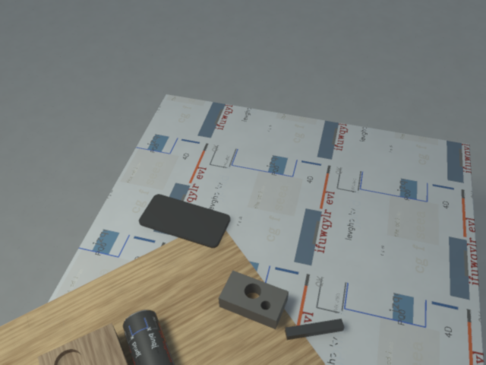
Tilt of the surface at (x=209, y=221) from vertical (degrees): 90
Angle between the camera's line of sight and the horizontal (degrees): 49
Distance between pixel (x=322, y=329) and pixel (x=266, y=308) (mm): 93
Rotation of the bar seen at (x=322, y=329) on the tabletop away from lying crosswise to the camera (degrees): 9
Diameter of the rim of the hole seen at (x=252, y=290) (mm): 27
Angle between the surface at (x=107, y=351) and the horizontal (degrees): 0
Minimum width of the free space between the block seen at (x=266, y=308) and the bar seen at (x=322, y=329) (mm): 14
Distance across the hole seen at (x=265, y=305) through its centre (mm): 16
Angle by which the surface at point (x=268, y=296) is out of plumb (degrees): 90
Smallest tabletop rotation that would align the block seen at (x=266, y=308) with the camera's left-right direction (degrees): 23
